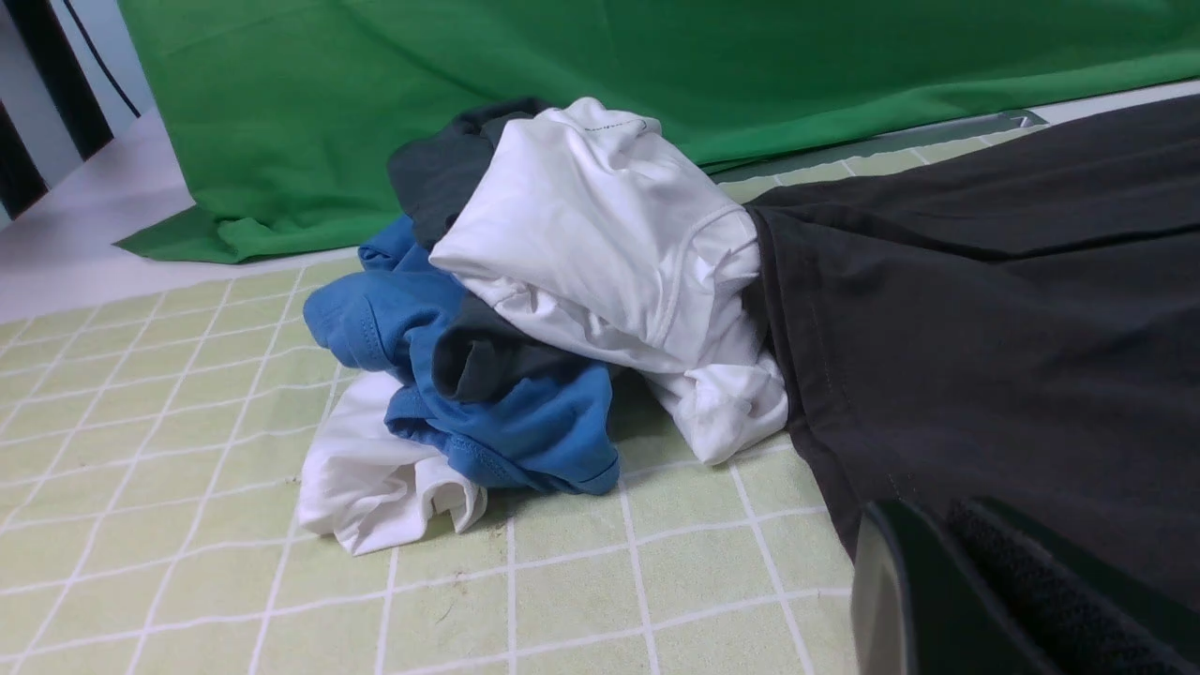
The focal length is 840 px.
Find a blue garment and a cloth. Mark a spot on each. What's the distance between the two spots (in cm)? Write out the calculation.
Blue garment: at (522, 442), depth ≈ 33.6 cm
Cloth: at (597, 242), depth ≈ 36.8 cm
Offset in the image plane ≈ 8.9 cm
Depth offset = 36.8 − 33.6 = 3.2 cm
Distance = √(offset in the image plane² + depth offset²) = √(8.9² + 3.2²) = 9.5 cm
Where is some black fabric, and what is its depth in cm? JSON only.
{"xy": [485, 354], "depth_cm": 33.3}
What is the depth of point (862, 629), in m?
0.113
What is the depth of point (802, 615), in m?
0.288
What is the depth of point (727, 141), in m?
0.615
